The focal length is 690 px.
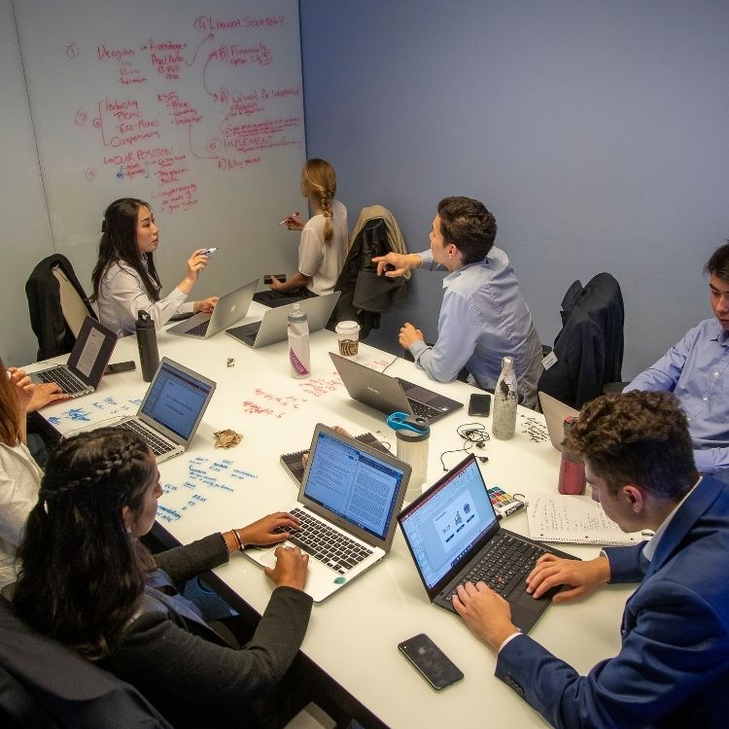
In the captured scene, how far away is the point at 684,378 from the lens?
233 cm

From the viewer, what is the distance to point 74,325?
3.08m

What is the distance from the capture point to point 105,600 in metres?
1.17

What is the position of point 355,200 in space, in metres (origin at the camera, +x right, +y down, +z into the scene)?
(-0.06, -1.08, 4.53)

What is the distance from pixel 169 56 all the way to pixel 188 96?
230 millimetres

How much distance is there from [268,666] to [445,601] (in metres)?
0.41

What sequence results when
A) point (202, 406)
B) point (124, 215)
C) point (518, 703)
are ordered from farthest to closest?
point (124, 215), point (202, 406), point (518, 703)

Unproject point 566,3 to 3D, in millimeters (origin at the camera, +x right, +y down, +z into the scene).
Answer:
(921, -1649, 3137)

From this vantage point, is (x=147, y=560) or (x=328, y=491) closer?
(x=147, y=560)

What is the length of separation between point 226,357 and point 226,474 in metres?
0.94

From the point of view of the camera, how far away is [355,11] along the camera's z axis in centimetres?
408

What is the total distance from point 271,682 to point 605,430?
0.82 metres

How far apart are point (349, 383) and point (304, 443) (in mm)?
305

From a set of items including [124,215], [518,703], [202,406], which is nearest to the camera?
[518,703]

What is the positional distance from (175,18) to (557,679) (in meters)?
3.87

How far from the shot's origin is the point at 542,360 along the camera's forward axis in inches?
113

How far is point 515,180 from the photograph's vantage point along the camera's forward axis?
359cm

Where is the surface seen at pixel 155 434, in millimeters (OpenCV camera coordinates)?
(-694, 233, 2275)

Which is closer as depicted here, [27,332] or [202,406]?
[202,406]

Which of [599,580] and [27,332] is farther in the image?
[27,332]

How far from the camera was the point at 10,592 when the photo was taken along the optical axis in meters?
1.22

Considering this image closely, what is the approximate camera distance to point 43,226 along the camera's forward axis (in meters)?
3.63

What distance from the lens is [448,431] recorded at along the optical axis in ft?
7.41
